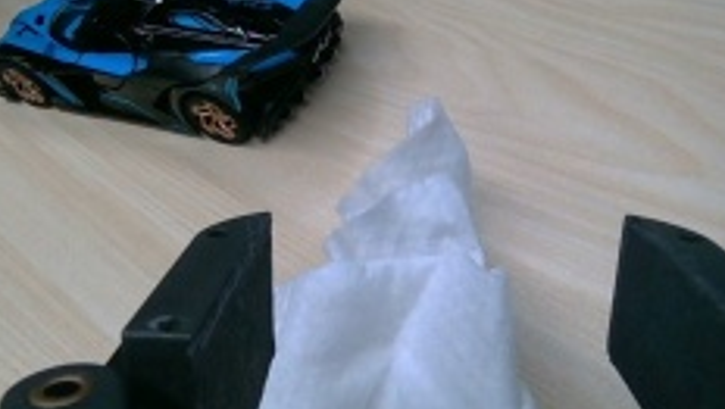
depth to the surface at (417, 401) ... 0.125 metres
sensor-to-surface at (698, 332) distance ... 0.078 metres
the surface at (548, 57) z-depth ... 0.223 metres
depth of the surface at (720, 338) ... 0.073 metres
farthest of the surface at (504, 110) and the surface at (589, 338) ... The surface at (504, 110)
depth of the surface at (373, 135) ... 0.217 metres
